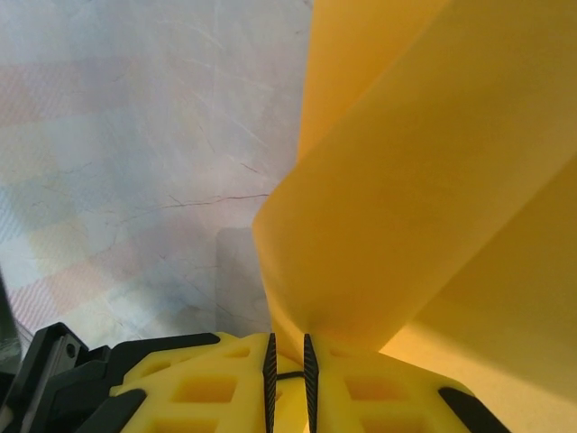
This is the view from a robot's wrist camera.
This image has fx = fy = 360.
- Looking at this photo, what's the depth of the point at (x=173, y=28), in millimeters?
= 107
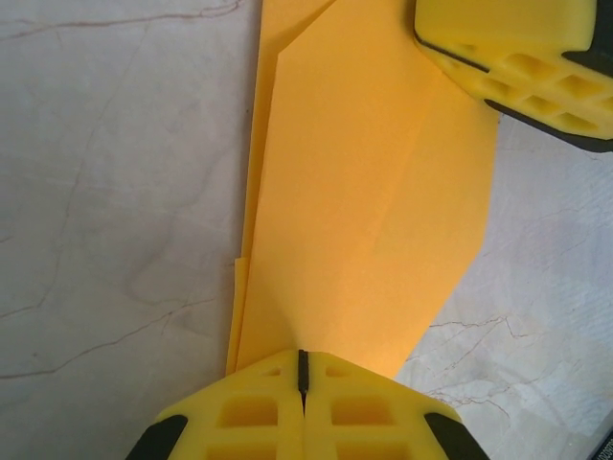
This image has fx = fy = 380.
- Looking at this photo, what's the depth of the point at (x=453, y=183), in millimeters?
= 120
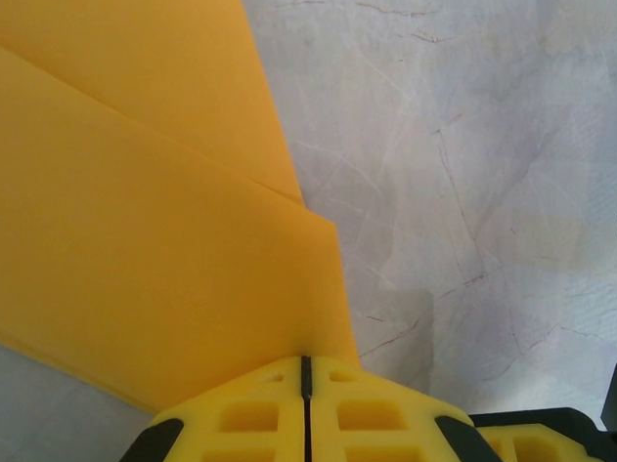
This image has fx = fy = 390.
- Looking at this photo, what's the depth of the point at (x=395, y=91), in millimeters?
= 97
